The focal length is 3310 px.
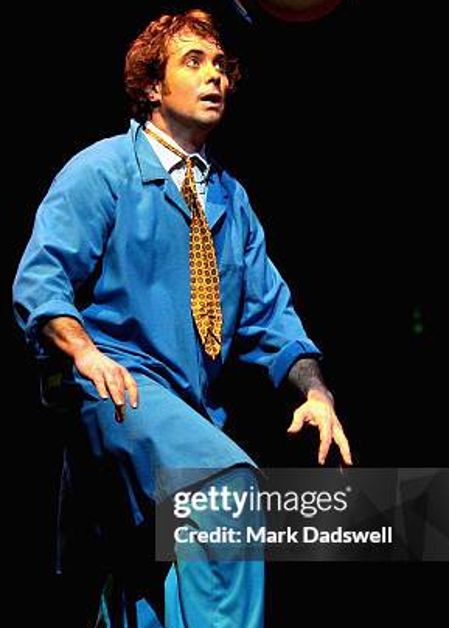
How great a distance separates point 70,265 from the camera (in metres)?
5.41

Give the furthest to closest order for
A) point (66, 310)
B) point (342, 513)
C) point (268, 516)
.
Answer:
point (342, 513), point (268, 516), point (66, 310)

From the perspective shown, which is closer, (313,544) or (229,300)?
(229,300)

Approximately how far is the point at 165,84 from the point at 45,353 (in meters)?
0.78

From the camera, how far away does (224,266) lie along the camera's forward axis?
5724mm

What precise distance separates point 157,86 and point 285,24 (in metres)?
0.36

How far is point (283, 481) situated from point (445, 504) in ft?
3.55

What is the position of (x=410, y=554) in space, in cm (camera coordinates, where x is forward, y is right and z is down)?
(829, 47, 60)

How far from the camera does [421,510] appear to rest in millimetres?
8388

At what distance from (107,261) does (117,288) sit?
64mm

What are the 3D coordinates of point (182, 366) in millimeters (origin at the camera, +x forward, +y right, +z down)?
(5499, -70, 87)

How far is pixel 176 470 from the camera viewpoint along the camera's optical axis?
5161 millimetres

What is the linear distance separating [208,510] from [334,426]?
48 centimetres

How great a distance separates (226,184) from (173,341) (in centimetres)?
52

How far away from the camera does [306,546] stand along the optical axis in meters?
8.13

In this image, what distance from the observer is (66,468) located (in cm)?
563

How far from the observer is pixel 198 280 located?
5.57 meters

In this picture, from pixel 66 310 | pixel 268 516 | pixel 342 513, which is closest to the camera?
pixel 66 310

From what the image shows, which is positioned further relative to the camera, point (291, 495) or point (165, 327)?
point (291, 495)

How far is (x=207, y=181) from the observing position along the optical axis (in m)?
5.84

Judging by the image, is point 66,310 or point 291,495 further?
point 291,495

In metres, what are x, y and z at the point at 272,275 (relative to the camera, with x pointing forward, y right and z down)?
(5.97, 0.09, -0.07)

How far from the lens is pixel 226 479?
5.12 metres
